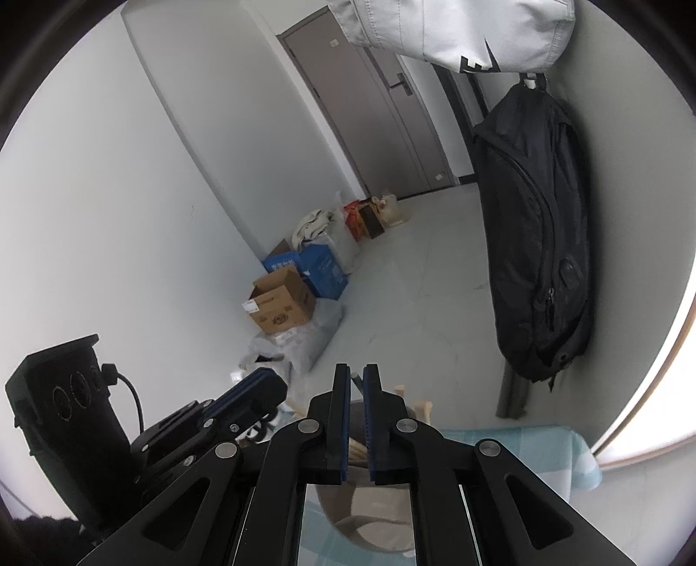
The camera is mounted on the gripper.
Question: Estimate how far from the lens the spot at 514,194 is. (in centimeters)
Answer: 22 centimeters

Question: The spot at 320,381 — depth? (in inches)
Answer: 42 inches

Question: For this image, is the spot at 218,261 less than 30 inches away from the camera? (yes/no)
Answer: no

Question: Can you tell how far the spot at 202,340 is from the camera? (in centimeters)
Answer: 102 centimeters

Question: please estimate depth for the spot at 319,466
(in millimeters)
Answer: 66 millimeters

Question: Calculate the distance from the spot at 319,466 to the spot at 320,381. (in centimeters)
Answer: 104 centimeters

